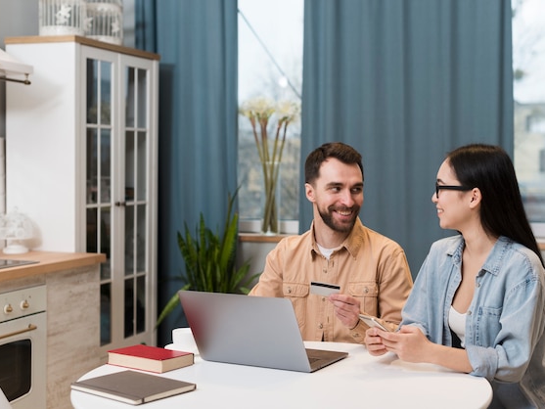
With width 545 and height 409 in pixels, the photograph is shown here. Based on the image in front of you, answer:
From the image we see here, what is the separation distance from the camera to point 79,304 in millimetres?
3825

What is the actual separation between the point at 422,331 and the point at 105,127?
2.34 meters

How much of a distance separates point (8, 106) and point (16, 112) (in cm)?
5

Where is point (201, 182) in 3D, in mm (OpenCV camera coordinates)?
(-420, -129, 4705)

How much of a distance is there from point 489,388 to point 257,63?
10.2 feet

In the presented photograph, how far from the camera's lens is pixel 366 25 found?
14.2 feet

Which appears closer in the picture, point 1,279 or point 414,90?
point 1,279

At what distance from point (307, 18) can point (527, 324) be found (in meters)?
2.72

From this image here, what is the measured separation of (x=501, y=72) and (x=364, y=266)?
1784 mm

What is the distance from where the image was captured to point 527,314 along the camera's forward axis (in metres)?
2.11

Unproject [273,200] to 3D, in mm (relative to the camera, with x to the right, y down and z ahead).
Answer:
(6, -26, 4641)

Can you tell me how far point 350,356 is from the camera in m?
2.34

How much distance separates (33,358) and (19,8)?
1.90 m

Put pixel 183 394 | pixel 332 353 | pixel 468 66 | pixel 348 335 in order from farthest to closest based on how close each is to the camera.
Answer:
pixel 468 66 > pixel 348 335 > pixel 332 353 > pixel 183 394

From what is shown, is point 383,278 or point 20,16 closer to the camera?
point 383,278

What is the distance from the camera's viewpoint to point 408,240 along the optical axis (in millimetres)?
4262

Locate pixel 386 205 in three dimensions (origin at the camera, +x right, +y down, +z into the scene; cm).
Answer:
(61, 1, 429)

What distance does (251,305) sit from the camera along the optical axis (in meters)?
2.11

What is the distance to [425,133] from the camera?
4.25m

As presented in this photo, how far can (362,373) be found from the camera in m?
2.14

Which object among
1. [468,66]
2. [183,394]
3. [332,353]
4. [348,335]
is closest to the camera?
[183,394]

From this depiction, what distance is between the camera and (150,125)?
4477mm
